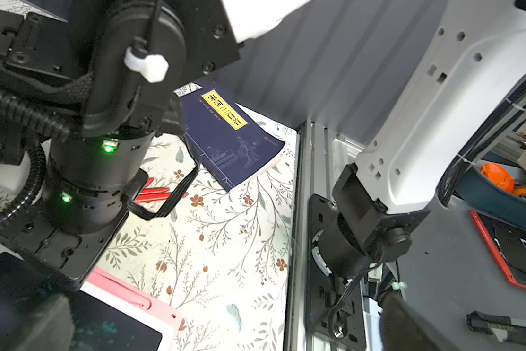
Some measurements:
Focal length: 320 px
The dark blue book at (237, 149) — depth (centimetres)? around 49.8 centimetres
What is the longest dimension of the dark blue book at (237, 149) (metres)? around 0.180 metres
